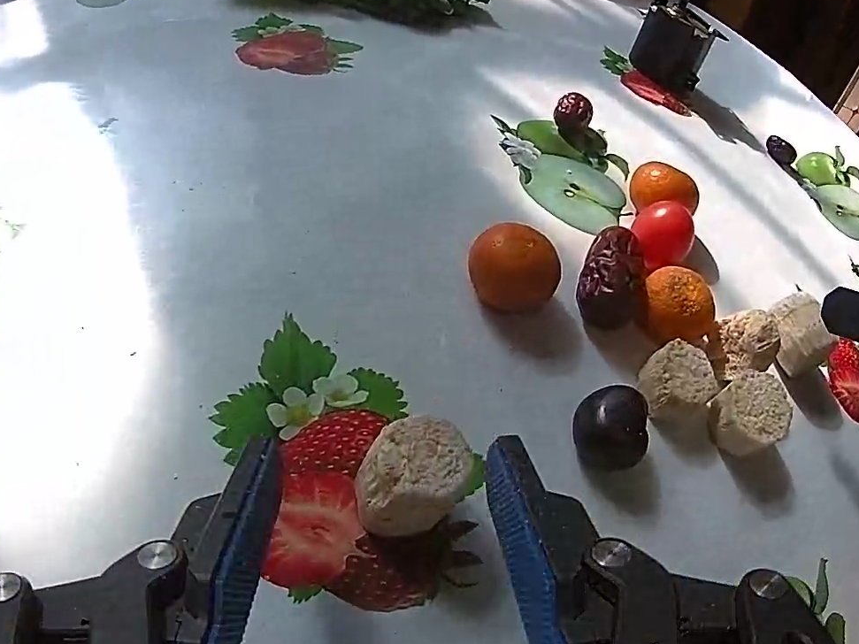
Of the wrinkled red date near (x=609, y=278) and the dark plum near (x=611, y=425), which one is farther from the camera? My answer is the wrinkled red date.
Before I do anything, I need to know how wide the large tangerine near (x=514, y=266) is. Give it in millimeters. I'd say 33 mm.
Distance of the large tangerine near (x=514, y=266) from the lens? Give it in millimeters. Roughly 176 mm.
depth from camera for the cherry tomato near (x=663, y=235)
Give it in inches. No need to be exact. 8 in from the camera.
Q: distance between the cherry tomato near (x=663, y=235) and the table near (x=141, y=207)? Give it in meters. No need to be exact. I'd say 0.21 m.
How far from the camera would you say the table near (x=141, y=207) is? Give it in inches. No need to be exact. Close to 8 in.
